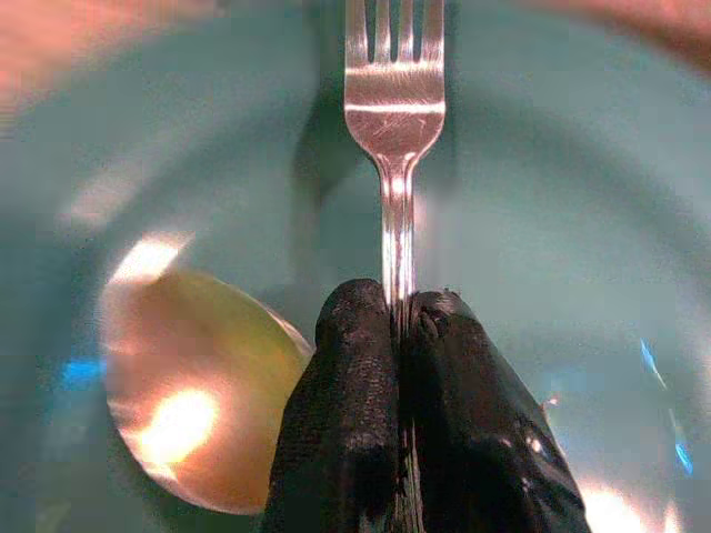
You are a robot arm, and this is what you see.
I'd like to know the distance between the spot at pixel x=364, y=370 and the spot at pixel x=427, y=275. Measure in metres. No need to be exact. approximately 0.05 m
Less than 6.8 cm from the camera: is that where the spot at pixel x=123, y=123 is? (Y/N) N
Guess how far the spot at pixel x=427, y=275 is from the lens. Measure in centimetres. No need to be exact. approximately 12 cm
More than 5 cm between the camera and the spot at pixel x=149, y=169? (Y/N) Y
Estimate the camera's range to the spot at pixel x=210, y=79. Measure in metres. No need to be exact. approximately 0.12 m
